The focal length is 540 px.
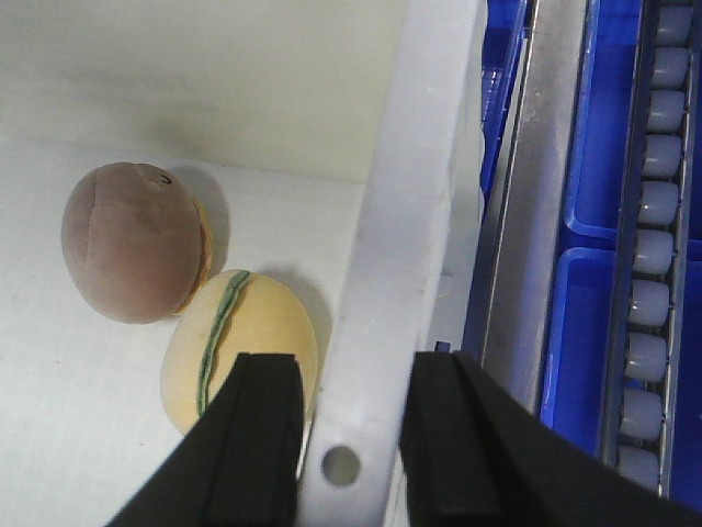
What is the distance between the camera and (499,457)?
0.08m

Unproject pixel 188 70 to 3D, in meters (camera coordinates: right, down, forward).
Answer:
(-0.074, -0.080, 0.249)

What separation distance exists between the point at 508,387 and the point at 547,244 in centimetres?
9.3

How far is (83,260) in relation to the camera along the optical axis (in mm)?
286

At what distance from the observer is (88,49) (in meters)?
0.26

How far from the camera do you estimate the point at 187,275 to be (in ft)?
1.01

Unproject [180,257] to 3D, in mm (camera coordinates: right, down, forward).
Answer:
(-93, 7, 300)

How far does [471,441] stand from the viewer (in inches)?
3.31

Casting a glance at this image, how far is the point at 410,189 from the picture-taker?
10.5cm

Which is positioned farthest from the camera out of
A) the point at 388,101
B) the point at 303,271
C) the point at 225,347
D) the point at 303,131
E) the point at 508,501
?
the point at 303,271

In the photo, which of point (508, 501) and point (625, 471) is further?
point (625, 471)

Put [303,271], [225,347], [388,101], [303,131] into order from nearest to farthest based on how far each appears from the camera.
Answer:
[388,101] < [225,347] < [303,131] < [303,271]

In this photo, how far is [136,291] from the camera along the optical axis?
287 millimetres

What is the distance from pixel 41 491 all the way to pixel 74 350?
8.4 centimetres

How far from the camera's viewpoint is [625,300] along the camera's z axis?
0.32m

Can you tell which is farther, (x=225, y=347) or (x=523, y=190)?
(x=523, y=190)

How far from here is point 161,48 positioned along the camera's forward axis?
0.23 metres

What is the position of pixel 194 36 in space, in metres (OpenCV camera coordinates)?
(-0.061, -0.083, 0.214)

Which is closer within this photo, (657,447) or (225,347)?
(225,347)

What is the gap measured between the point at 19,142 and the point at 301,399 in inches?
15.94

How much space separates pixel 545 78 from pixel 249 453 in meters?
0.37

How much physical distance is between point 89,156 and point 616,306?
1.217 ft

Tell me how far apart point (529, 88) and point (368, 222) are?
0.32 meters
